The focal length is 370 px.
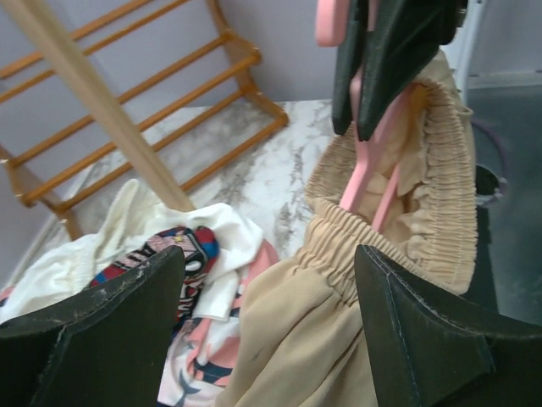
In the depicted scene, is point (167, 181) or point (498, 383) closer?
point (498, 383)

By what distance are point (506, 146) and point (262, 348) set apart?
656mm

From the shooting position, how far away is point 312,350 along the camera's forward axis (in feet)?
0.499

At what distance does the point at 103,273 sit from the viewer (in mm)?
514

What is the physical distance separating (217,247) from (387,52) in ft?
1.273

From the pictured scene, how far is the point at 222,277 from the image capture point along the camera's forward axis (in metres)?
0.521

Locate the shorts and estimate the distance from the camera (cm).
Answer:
(307, 339), 15.8 cm

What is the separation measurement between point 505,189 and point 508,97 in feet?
0.792

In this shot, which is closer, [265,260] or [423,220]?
[423,220]

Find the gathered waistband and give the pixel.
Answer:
(388, 246)

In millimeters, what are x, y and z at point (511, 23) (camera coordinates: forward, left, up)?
(660, -449, 337)

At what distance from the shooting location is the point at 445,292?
0.092m

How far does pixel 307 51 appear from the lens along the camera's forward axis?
2.636 feet

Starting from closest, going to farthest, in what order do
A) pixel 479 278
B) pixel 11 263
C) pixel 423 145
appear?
pixel 423 145 → pixel 479 278 → pixel 11 263

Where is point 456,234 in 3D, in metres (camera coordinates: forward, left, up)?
(0.257, -0.134, -0.022)

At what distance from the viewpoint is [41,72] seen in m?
0.585

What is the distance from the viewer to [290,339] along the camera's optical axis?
0.509ft

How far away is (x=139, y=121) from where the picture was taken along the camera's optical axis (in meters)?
0.792

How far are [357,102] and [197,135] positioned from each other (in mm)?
723
